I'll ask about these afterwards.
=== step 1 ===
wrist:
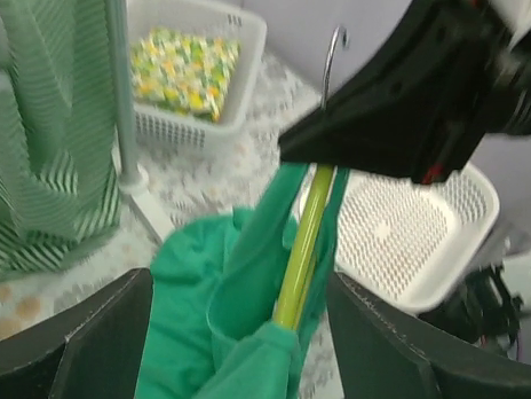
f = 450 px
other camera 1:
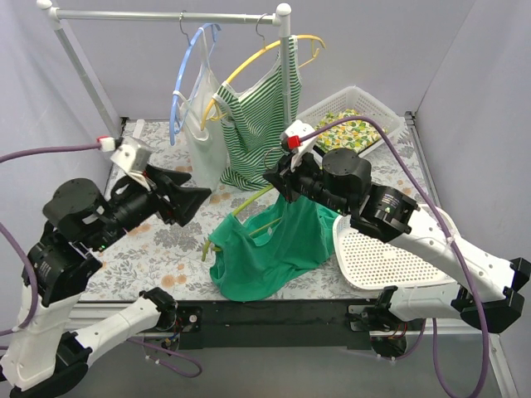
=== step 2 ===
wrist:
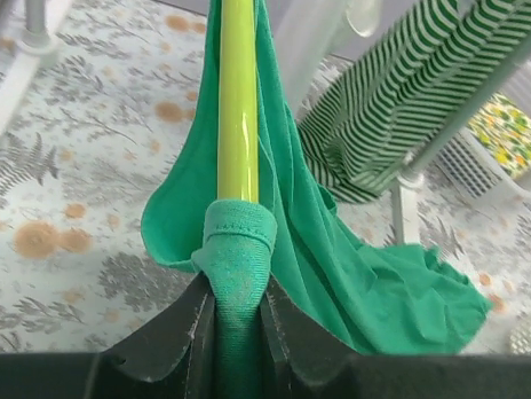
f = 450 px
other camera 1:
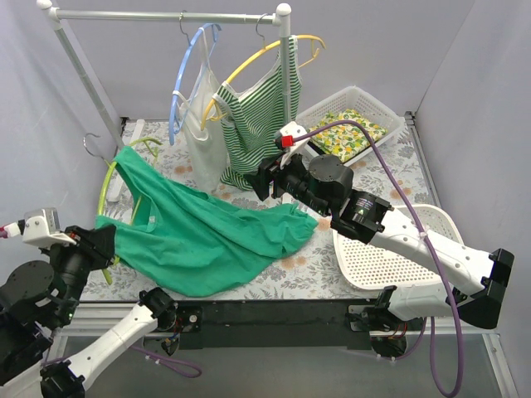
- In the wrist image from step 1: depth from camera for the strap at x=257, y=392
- 23.7 centimeters
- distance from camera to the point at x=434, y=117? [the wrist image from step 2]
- 64.6 centimeters
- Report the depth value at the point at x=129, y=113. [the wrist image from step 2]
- 62.7 centimeters
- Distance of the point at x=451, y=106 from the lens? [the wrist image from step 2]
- 63.4 centimeters
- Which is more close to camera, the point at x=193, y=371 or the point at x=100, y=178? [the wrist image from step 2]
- the point at x=193, y=371
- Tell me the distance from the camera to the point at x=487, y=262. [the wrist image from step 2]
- 73.6 centimeters
